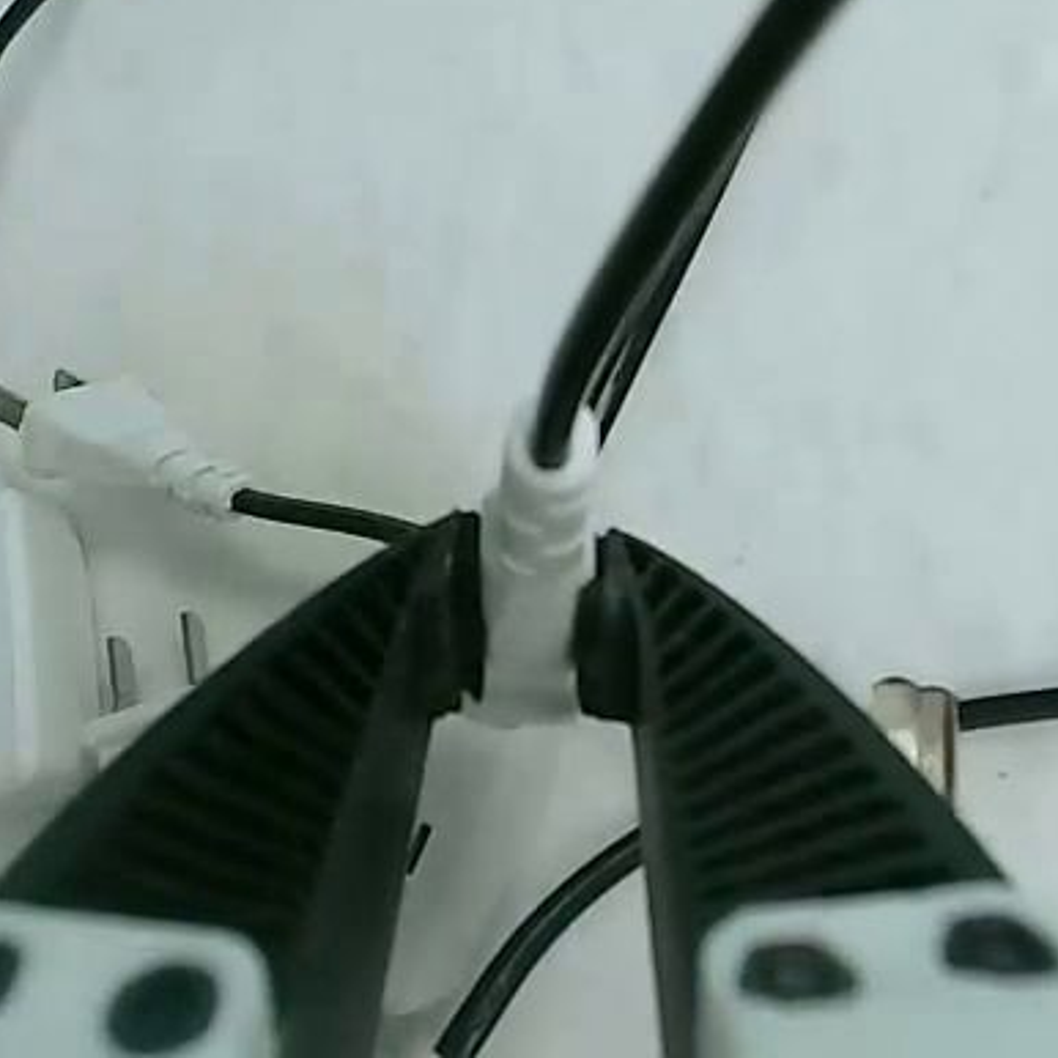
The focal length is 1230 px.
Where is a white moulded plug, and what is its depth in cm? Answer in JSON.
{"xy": [535, 516], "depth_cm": 12.2}
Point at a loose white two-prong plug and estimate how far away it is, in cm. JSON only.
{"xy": [119, 431], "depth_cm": 20.9}
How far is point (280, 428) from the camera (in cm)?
21.2
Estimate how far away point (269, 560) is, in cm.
20.4
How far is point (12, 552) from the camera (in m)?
0.193
